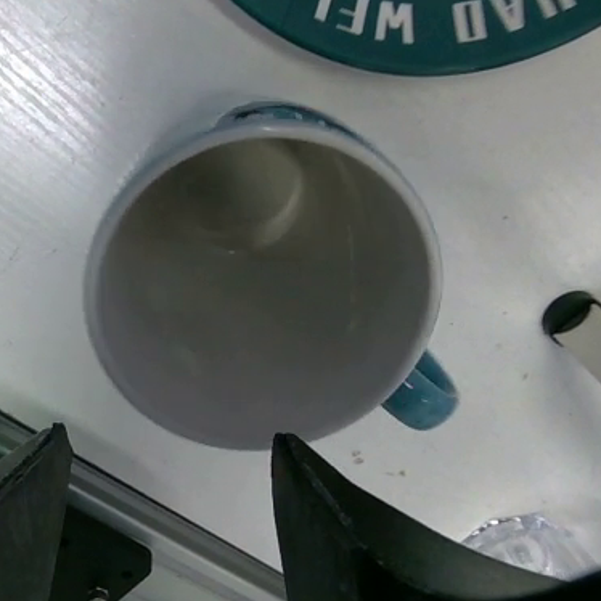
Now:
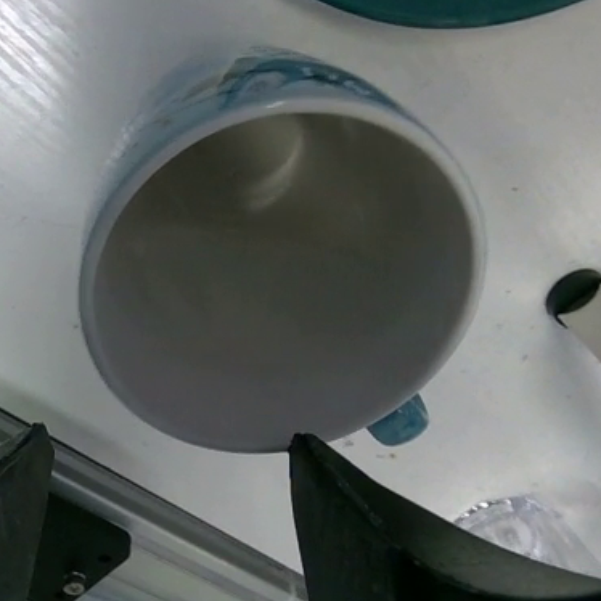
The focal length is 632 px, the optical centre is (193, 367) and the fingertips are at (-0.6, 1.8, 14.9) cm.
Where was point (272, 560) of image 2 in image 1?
[279, 575]
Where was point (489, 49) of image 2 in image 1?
[471, 93]
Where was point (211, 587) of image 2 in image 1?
out of view
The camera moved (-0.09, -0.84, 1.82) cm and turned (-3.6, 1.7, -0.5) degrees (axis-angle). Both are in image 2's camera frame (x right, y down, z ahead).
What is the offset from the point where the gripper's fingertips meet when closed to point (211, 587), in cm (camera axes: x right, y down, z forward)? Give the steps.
Same point in image 1: out of view, so can't triangulate
Estimated depth ≈ 35.3 cm
Right of the camera = (x − centre x) × depth ÷ focal length = (211 − 193) × 35.3 ÷ 632 = 1.0 cm
Down from the camera = (y − centre y) × depth ÷ focal length = (587 − 367) × 35.3 ÷ 632 = 12.3 cm
From the fingertips = (right, down, depth) − fingertips = (1.0, 12.3, 35.3) − (-0.6, 1.8, 14.9) = (1.6, 10.5, 20.4) cm
Would closing now pinch that exact spot? no
